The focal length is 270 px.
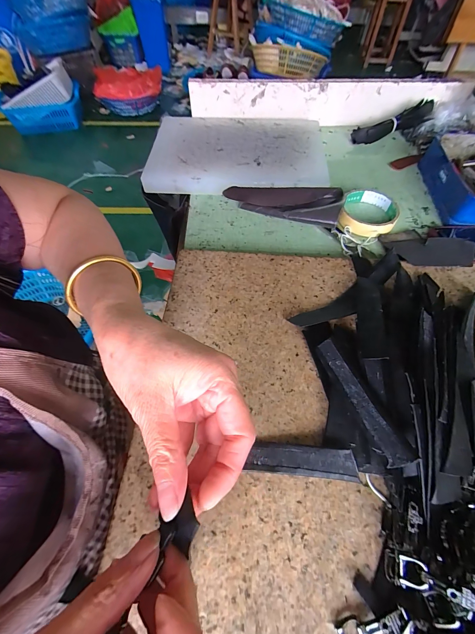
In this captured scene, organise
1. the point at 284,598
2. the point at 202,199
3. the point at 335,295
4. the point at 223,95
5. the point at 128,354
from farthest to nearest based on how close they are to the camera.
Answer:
the point at 223,95 > the point at 202,199 > the point at 335,295 > the point at 284,598 > the point at 128,354

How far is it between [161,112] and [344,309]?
2548 mm

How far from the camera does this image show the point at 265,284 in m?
0.329

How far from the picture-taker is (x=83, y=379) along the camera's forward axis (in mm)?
280

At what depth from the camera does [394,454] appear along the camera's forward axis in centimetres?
21.0

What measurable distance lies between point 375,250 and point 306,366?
0.229 m

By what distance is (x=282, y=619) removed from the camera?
184 millimetres

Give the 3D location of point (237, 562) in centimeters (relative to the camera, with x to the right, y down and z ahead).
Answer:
(0.0, 17.7, 19.9)

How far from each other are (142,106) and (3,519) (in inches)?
105.48

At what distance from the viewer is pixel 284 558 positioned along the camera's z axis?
20.0 cm

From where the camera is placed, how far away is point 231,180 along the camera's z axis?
439 millimetres

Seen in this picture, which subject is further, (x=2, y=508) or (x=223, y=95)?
(x=223, y=95)

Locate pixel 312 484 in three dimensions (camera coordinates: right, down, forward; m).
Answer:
(0.061, 0.136, 0.224)

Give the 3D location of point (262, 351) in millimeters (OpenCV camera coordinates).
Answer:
(26, 36, 285)

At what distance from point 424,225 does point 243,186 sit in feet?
0.946

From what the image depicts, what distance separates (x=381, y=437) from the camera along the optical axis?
220mm

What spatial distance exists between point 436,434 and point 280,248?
0.912 feet

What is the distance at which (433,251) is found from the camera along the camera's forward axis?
364 millimetres

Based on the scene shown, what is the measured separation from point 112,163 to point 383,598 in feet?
7.557

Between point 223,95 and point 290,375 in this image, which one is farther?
point 223,95

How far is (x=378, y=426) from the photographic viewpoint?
22.5cm

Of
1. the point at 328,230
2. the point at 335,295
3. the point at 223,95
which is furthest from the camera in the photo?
the point at 223,95

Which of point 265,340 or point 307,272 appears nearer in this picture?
point 265,340
